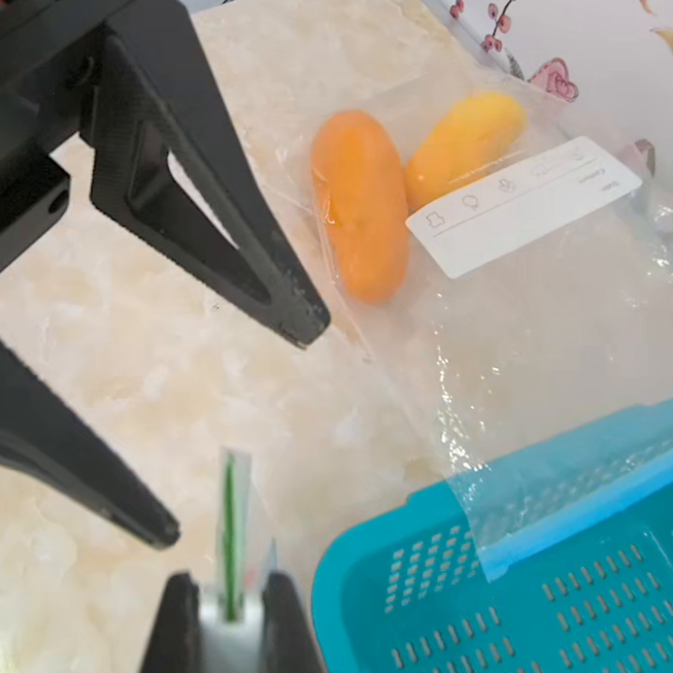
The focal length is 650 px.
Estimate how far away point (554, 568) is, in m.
0.393
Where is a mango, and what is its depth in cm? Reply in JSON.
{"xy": [356, 166], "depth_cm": 47.2}
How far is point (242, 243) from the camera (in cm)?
14.7
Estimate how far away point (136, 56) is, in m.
0.139
